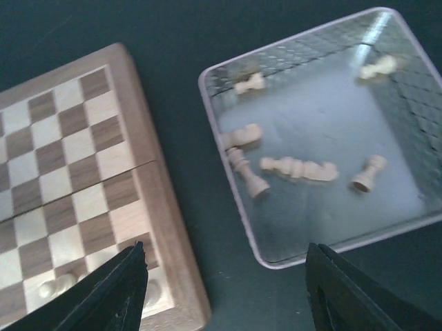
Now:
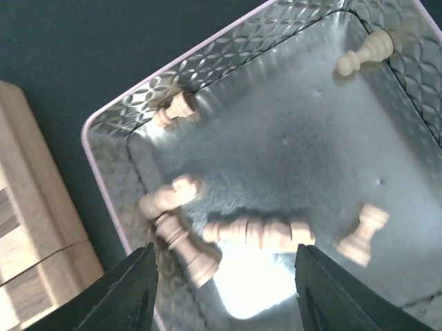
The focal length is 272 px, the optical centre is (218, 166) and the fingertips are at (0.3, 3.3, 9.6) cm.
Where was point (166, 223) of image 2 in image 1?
[234, 152]
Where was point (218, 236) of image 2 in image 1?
[272, 164]
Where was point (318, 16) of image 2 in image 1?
[350, 44]
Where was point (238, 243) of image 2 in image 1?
[284, 171]
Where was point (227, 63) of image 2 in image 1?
[292, 60]
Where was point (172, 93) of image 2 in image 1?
[253, 71]
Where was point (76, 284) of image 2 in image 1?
[162, 185]
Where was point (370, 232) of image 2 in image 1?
[375, 171]
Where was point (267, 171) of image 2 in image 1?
[307, 131]
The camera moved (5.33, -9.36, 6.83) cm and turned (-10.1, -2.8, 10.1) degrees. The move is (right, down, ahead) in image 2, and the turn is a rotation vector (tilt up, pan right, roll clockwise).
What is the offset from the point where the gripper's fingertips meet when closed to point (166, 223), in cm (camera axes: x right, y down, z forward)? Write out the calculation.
Same point in image 1: (234, 152)
Lens distortion: small
With the camera's turn undone = (234, 152) rotated by (10.1, 2.8, -10.1) degrees = (241, 99)
Parallax in y = 99 − 223 = -124 px
Pixels from centre = 99 − 166 = -67 px
Depth = (focal length × move down − pixels from centre × move ahead) / parallax = (272 × (-9.36) − (-67) × 6.83) / (-124) = (-2545.92 − (-457.61)) / (-124) = -2088.31 / (-124) = 16.8 cm
Right of the camera = (x − centre x) × depth / focal length = (166 − 218) × 16.8 / 272 = -3.2 cm
Down from the camera = (y − centre y) × depth / focal length = (223 − 166) × 16.8 / 272 = 3.5 cm
Offset = (right, down, depth) − fingertips = (-3.2, 3.5, 16.8) − (0.3, 3.3, 9.6) = (-3.5, 0.2, 7.2) cm
Would the fingertips close on that exact spot? no
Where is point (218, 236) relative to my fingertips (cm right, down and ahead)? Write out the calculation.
Same point in image 1: (272, 164)
Lens distortion: small
With the camera's turn undone = (272, 164) rotated by (10.1, 2.8, -10.1) degrees = (282, 104)
Parallax in y = 104 − 236 = -132 px
Pixels from centre = 104 − 166 = -62 px
Depth = (focal length × move down − pixels from centre × move ahead) / parallax = (272 × (-9.36) − (-62) × 6.83) / (-132) = (-2545.92 − (-423.46)) / (-132) = -2122.46 / (-132) = 16.1 cm
Right of the camera = (x − centre x) × depth / focal length = (218 − 218) × 16.1 / 272 = 0.0 cm
Down from the camera = (y − centre y) × depth / focal length = (236 − 166) × 16.1 / 272 = 4.1 cm
Offset = (right, down, depth) − fingertips = (0.0, 4.1, 16.1) − (0.3, 3.3, 9.6) = (-0.3, 0.8, 6.5) cm
Would the fingertips close on that exact spot? no
